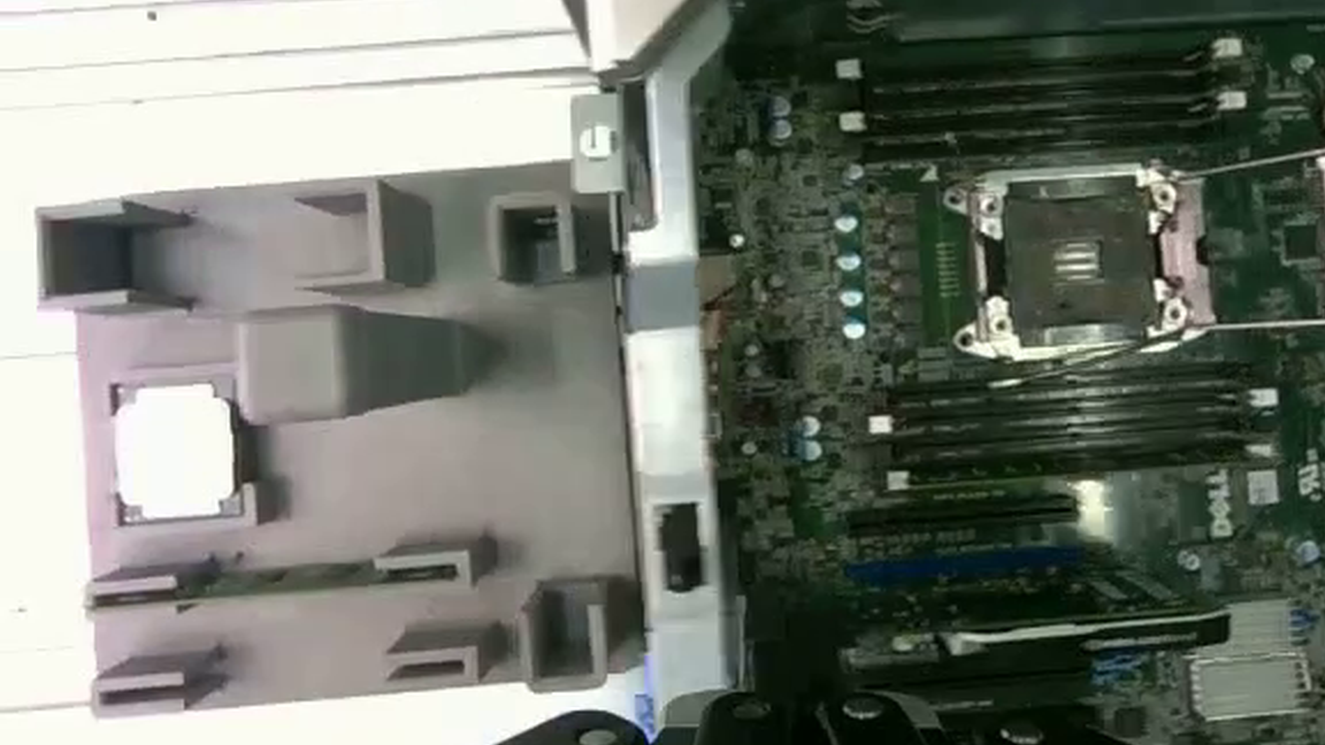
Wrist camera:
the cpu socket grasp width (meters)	0.088
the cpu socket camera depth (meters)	0.362
